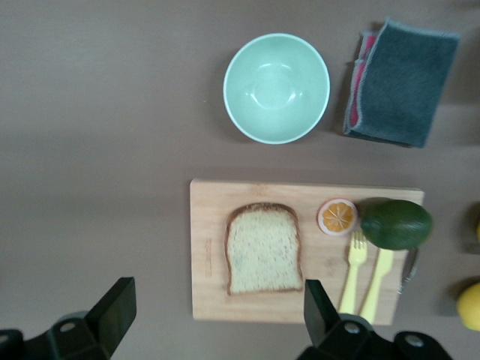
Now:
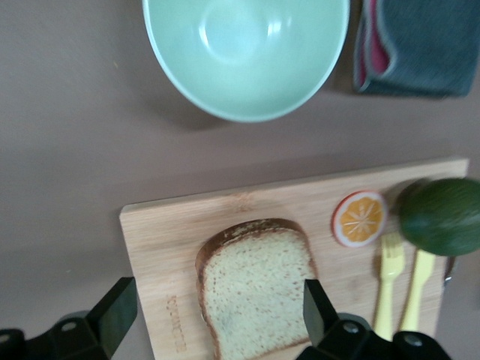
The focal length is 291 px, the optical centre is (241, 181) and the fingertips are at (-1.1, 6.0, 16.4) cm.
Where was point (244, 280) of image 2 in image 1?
[253, 237]
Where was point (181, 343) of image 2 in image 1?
[209, 271]
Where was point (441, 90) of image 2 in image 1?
[399, 142]
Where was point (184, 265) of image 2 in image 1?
[220, 221]
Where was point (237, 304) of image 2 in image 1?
[246, 251]
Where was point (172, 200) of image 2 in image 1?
[220, 180]
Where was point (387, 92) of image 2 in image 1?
[364, 137]
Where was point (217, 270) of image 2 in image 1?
[238, 226]
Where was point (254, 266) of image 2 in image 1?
[261, 229]
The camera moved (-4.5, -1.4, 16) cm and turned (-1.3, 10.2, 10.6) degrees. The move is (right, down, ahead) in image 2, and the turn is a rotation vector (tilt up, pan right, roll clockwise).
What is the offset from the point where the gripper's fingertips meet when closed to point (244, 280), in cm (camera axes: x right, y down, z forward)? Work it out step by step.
In image 1: (253, 237)
Lens distortion: small
Without the rotation = (253, 237) rotated by (1.3, -10.2, -10.6) degrees = (211, 232)
Disparity in y = 232 - 280 = -48 px
Pixels from centre = 232 - 181 = 51 px
Depth = (focal length * move down - pixels from centre * move ahead) / disparity = (291 * (-1.4) - 51 * 16) / (-48) = (-407.4 - 816) / (-48) = -1223.4 / (-48) = 25.5 cm
Right of the camera = (x - centre x) * depth / focal length = (244 - 241) * 25.5 / 291 = 0.3 cm
Down from the camera = (y - centre y) * depth / focal length = (280 - 181) * 25.5 / 291 = 8.7 cm
Offset = (right, down, depth) - fingertips = (0.3, 8.7, 25.5) - (-1.1, 6.0, 16.4) = (1.4, 2.7, 9.1) cm
Between the fingers? no
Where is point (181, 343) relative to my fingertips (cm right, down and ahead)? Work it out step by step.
In image 1: (209, 271)
Lens distortion: small
Without the rotation = (209, 271) rotated by (1.3, -10.2, -10.6) degrees = (173, 276)
Disparity in y = 276 - 343 = -67 px
Pixels from centre = 276 - 181 = 95 px
Depth = (focal length * move down - pixels from centre * move ahead) / disparity = (291 * (-1.4) - 95 * 16) / (-67) = (-407.4 - 1520) / (-67) = -1927.4 / (-67) = 28.8 cm
Right of the camera: about -6.1 cm
Down from the camera: about 16.3 cm
Offset = (right, down, depth) - fingertips = (-6.1, 16.3, 28.8) - (-1.1, 6.0, 16.4) = (-5.0, 10.3, 12.4) cm
Between the fingers? no
